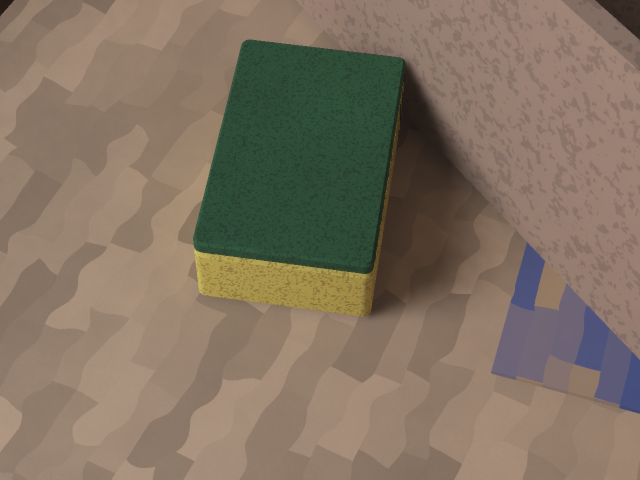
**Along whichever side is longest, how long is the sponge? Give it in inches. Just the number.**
4.0

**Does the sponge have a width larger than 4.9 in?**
no

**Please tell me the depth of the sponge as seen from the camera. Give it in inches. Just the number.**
19.6

